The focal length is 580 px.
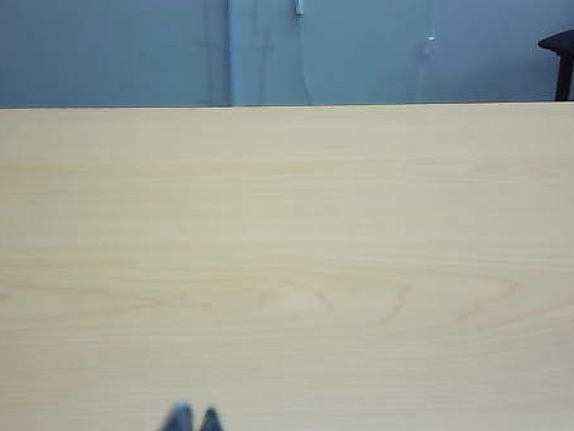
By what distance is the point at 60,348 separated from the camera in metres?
0.34

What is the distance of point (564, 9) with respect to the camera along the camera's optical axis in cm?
213.8

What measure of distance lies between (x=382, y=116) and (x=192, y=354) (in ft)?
1.46

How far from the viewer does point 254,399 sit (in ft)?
1.02

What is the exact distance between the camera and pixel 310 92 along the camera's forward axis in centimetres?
226.1

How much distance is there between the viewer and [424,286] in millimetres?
402

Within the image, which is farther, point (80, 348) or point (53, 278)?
point (53, 278)

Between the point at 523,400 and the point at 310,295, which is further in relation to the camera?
the point at 310,295

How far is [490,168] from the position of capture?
573mm

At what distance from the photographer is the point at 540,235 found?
466 mm

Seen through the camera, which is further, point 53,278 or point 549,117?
point 549,117

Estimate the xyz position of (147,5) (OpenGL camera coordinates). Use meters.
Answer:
(-0.515, 0.777, -2.111)

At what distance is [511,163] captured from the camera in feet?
1.91

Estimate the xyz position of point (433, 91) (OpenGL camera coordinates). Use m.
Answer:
(0.565, 0.479, -2.273)

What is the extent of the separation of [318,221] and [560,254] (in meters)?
0.18

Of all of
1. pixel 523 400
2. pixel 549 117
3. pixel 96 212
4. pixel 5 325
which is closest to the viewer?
pixel 523 400

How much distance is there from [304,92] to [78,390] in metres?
2.04

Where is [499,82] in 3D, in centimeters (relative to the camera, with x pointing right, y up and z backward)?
(80.4, 50.6, -225.8)

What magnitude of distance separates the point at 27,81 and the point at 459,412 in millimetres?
2288

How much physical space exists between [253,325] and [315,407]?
0.07 metres

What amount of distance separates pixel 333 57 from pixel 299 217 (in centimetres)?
182.8

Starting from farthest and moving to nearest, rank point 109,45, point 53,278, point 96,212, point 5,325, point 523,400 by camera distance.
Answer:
1. point 109,45
2. point 96,212
3. point 53,278
4. point 5,325
5. point 523,400

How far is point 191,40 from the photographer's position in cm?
217.8
